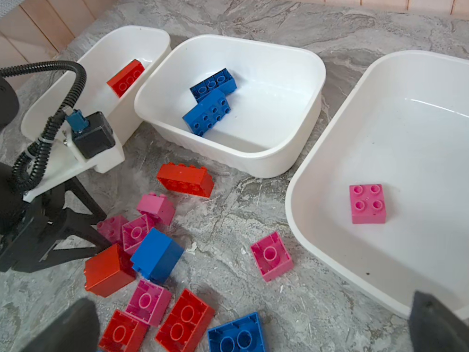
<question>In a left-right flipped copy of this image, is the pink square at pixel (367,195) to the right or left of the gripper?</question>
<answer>Left.</answer>
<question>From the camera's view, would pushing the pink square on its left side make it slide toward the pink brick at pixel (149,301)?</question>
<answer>No.</answer>
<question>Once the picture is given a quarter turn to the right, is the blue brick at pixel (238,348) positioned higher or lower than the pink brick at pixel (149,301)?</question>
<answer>Lower.</answer>
